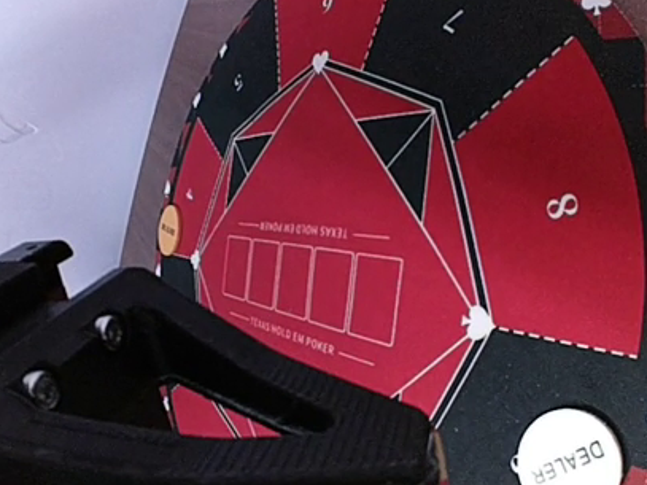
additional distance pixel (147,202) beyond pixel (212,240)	13.9 centimetres.
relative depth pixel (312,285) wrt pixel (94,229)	-31.4 centimetres.
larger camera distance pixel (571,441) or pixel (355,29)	Pixel (355,29).
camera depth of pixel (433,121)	26.4 centimetres.
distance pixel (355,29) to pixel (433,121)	9.6 centimetres.
